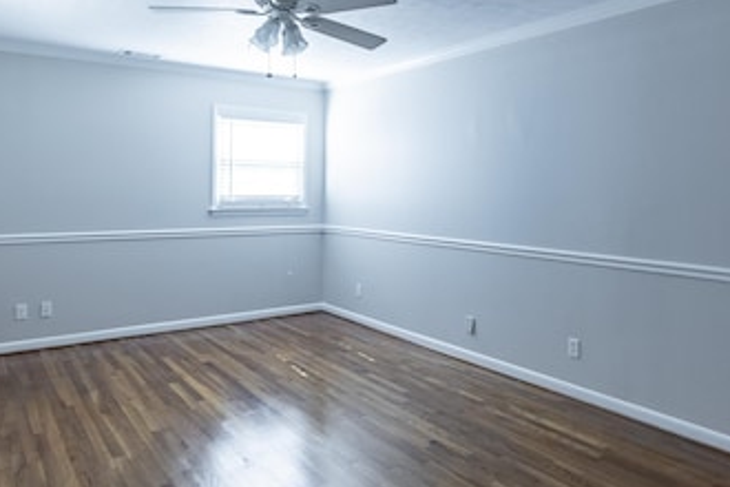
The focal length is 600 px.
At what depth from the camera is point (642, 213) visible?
11.5 feet

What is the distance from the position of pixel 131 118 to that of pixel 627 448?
4520 mm

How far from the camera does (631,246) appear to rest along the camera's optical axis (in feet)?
11.8

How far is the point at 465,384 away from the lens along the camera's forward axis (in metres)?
4.28

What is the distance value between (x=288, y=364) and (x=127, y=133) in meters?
2.46

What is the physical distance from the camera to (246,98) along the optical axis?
588cm

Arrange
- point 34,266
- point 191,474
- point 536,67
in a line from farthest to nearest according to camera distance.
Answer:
point 34,266
point 536,67
point 191,474

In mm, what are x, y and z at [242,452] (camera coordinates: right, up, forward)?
(-620, -1039, 3206)

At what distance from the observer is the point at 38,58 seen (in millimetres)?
4770

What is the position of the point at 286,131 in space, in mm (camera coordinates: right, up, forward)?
(-816, 1193, 6209)

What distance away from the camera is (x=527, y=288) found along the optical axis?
14.0 feet

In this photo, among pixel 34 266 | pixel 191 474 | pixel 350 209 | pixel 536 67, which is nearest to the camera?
pixel 191 474

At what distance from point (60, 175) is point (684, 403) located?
4.77 m

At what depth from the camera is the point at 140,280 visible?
5455 mm

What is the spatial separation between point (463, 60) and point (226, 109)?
241 cm

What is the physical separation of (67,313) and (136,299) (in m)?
0.55

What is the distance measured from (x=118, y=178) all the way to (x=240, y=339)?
1.76 metres

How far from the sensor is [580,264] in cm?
389

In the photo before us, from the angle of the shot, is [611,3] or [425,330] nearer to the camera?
[611,3]

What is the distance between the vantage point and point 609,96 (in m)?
3.62

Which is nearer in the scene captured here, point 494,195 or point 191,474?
point 191,474

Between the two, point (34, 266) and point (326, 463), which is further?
point (34, 266)

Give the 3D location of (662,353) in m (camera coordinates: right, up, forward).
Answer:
(1.69, -0.60, 3.47)
